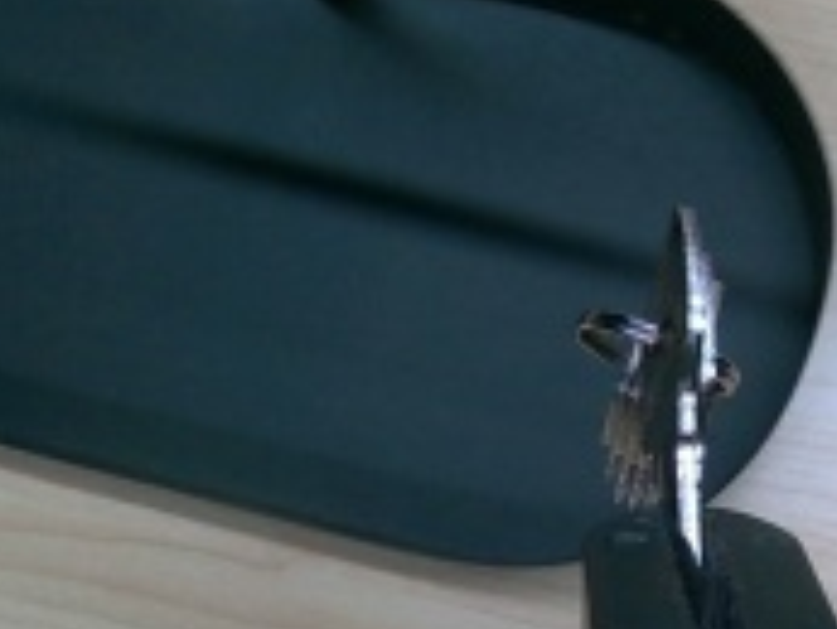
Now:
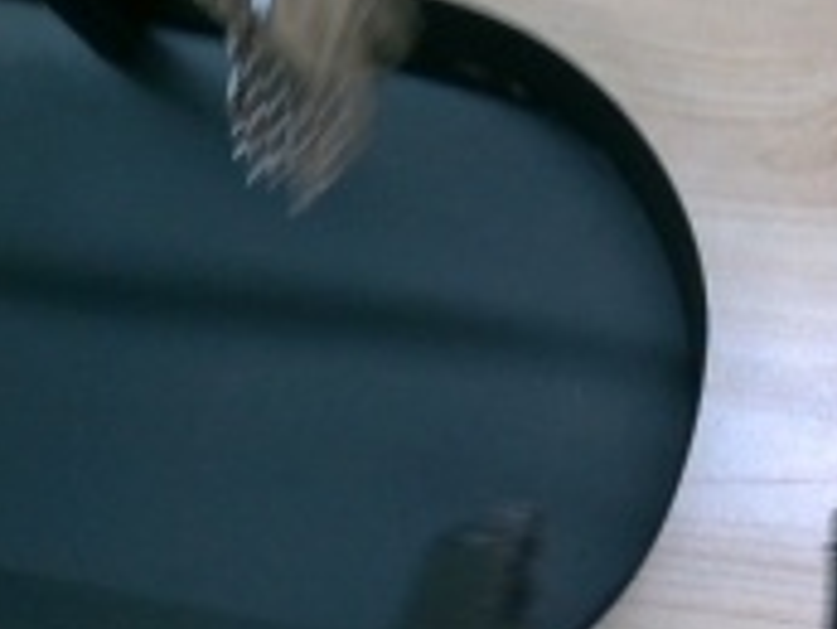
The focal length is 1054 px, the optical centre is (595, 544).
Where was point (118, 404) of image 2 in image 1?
[318, 293]
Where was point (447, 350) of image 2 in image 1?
[601, 259]
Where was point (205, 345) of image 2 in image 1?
[394, 247]
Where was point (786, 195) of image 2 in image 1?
out of view
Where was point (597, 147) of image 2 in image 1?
[742, 87]
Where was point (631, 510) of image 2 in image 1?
[754, 404]
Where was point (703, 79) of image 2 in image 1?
out of view
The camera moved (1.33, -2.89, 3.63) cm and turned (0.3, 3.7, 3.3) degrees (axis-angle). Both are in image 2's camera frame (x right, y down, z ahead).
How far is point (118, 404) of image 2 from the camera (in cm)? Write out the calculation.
Match in image 1: (318, 293)
Lens distortion: small
Without the rotation = (318, 293) rotated by (-0.3, -3.7, -3.3) degrees = (230, 313)
Shift in x = 230 - 118 = 112 px
Pixels from centre = 230 - 595 = -365 px
Depth = (focal length × move right - pixels from centre × move ahead) / shift = (1054 × 1.33 - (-365) × 3.63) / 112 = (1401.82 - (-1324.95)) / 112 = 2726.77 / 112 = 24.3 cm
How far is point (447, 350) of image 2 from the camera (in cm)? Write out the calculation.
Match in image 1: (601, 259)
Lens distortion: small
Without the rotation = (601, 259) rotated by (-0.3, -3.7, -3.3) degrees = (517, 266)
Shift in y = 266 - 350 = -84 px
Pixels from centre = 266 - 544 = -278 px
Depth = (focal length × move down - pixels from centre × move ahead) / shift = (1054 × (-2.89) - (-278) × 3.63) / (-84) = (-3046.06 - (-1009.14)) / (-84) = -2036.92 / (-84) = 24.2 cm
